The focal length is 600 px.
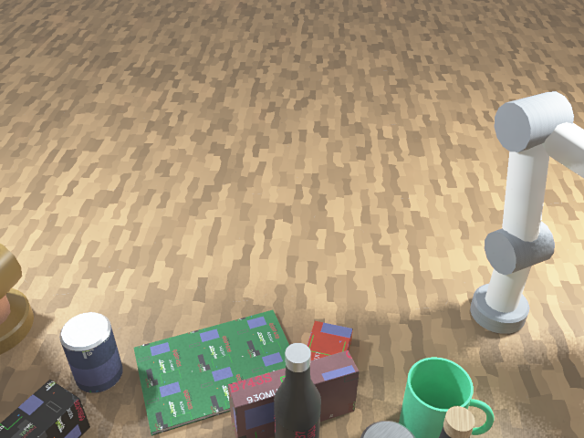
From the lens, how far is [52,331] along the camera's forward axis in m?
1.022

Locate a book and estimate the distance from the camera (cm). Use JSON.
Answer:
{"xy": [205, 368], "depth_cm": 95.2}

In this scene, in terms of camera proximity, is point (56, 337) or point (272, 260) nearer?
point (56, 337)

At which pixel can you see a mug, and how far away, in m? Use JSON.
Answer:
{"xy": [439, 392], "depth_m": 0.886}

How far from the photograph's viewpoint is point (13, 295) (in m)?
1.041

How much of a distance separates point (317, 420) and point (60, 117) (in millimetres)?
1198

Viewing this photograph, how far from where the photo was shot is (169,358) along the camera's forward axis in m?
0.967

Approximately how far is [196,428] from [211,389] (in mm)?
64

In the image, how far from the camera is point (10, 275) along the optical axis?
0.968 metres

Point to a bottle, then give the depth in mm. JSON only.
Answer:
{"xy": [297, 397], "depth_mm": 722}

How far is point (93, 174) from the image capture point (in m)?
1.393

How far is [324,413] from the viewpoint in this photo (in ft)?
2.875

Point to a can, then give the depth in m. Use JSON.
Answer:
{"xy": [91, 352], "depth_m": 0.865}

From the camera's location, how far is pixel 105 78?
179.5 centimetres

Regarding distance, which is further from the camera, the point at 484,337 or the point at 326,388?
the point at 484,337

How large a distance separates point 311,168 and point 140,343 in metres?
0.608

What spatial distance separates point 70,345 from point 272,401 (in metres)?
0.304

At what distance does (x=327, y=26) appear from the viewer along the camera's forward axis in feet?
6.953

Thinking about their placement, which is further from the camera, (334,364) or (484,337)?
(484,337)

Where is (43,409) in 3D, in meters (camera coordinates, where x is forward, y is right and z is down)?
(0.820, -0.342, 0.262)

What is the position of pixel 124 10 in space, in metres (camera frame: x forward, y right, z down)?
(2.247, -0.632, -0.787)
